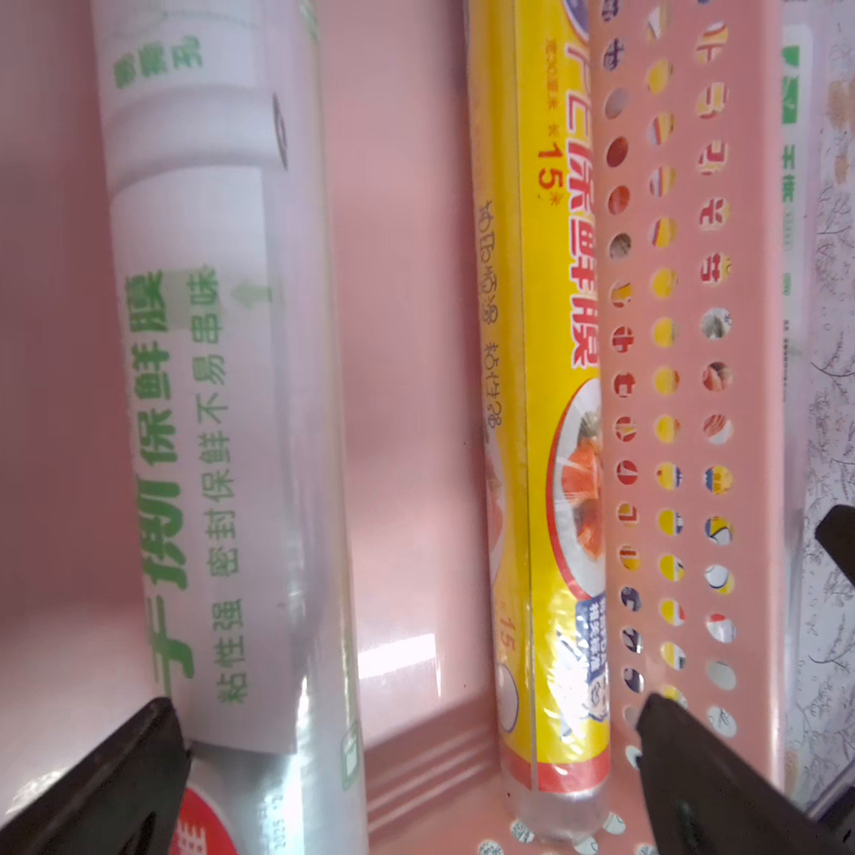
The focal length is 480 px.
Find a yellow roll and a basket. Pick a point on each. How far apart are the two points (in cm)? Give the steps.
Yellow roll: at (542, 370), depth ≈ 15.3 cm
Basket: at (690, 415), depth ≈ 15.2 cm
Difference across the image ≈ 4.9 cm
Depth difference = 15.3 − 15.2 = 0.1 cm
Distance = √(difference across the image² + depth difference²) = √(4.9² + 0.1²) = 4.9 cm
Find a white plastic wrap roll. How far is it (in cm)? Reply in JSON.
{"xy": [210, 370], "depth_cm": 8.7}
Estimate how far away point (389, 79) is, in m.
0.16
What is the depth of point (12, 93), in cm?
11.1
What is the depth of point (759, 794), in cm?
6.7
